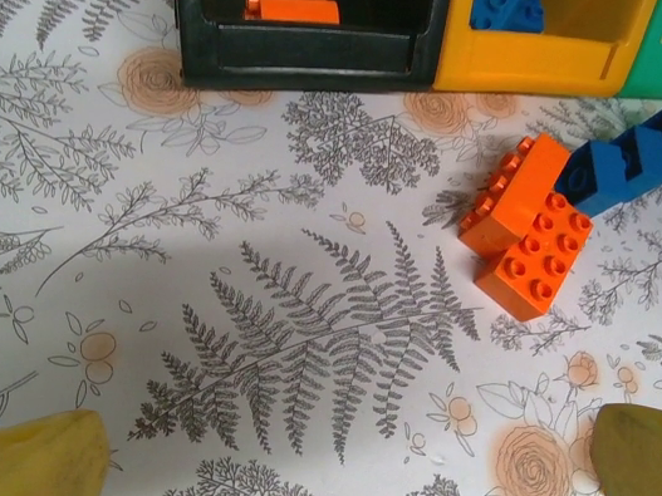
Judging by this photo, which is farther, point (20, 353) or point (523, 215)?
point (523, 215)

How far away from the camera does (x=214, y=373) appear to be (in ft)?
0.65

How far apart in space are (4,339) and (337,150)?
0.545 ft

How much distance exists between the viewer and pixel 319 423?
0.665 feet

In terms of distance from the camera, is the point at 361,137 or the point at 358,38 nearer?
the point at 358,38

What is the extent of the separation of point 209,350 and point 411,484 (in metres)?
0.10

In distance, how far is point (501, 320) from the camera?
0.24 m

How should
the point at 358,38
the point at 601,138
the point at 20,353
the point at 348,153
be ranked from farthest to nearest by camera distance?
the point at 601,138
the point at 348,153
the point at 358,38
the point at 20,353

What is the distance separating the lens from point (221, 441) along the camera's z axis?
19.1 centimetres

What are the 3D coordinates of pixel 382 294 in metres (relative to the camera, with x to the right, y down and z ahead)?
(0.024, 0.022, 0.230)

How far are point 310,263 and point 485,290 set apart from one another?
0.291 ft

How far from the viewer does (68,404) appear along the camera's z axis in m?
0.18

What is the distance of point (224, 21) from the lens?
20.4cm

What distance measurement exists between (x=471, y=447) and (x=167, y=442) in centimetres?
12.9

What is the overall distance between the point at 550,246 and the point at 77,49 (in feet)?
0.81

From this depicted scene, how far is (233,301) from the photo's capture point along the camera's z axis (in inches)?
8.31

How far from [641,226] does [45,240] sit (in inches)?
12.32

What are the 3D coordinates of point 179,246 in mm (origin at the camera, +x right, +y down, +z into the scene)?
(-66, -1, 214)

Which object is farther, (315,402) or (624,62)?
(624,62)

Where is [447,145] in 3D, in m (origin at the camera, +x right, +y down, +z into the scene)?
(0.065, -0.057, 0.270)

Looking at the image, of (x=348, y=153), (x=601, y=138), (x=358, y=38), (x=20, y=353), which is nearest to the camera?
(x=20, y=353)

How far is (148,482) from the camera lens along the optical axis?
181 mm

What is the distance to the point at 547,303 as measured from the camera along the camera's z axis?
227 mm
